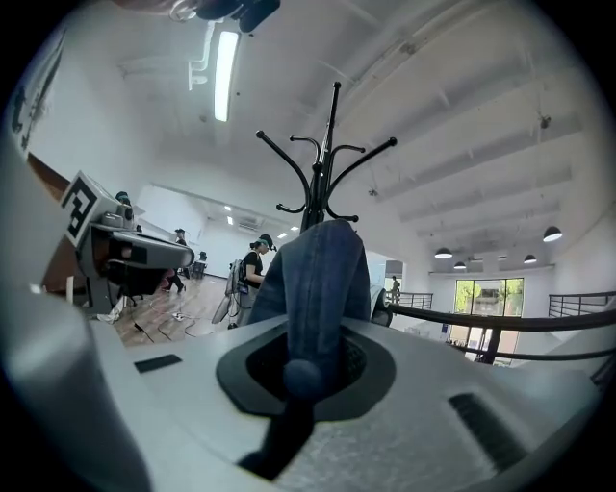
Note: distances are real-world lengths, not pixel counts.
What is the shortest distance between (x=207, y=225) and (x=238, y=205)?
444.9cm

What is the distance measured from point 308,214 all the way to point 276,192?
2.955 metres

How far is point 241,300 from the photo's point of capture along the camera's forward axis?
5.341 ft

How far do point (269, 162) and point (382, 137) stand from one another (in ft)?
7.668

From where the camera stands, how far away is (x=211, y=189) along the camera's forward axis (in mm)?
2430

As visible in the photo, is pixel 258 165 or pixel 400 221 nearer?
pixel 258 165

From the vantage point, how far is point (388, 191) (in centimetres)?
344.9

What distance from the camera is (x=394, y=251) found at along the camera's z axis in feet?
14.728

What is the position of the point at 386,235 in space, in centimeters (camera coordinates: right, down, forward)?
(244.8, -21.9, 427.6)

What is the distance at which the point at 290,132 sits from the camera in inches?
88.01

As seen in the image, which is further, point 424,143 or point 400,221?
point 400,221

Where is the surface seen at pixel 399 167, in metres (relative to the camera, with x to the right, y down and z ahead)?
(1.950, -1.615, 2.620)

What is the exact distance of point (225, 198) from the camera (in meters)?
2.558

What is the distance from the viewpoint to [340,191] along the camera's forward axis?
362.3cm

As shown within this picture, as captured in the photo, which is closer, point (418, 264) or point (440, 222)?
point (440, 222)

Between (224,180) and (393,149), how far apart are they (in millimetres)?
3325

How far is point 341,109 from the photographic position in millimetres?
1632

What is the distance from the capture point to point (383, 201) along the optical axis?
3.868 metres

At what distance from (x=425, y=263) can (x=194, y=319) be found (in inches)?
297.61

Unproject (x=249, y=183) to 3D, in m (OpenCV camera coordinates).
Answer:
(-1.232, -1.249, 2.785)

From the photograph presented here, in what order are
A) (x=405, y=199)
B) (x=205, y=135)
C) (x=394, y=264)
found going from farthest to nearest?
(x=394, y=264) > (x=405, y=199) > (x=205, y=135)

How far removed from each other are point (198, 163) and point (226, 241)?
14.282 feet

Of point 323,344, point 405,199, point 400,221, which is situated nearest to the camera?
point 323,344
